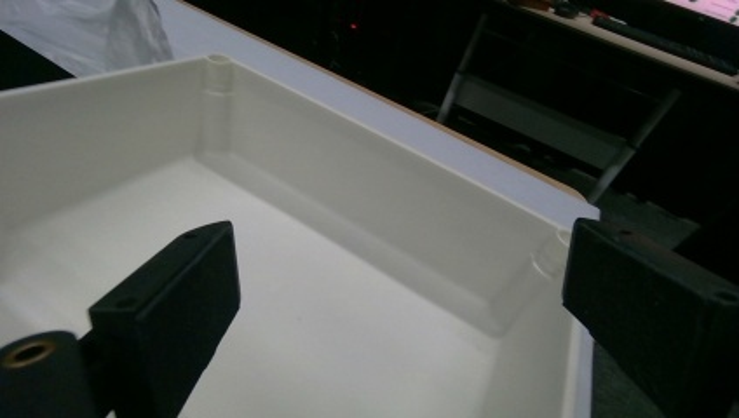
depth reading for the point at column 274, row 296 = 23.3 cm.
the point at column 143, row 72 or the point at column 583, row 30 in front = The point at column 143, row 72.
camera distance difference the point at column 579, row 147 vs the point at column 159, row 175 = 141.3 cm.
farther one between the point at column 474, row 175 and the point at column 666, row 218 = The point at column 666, row 218.
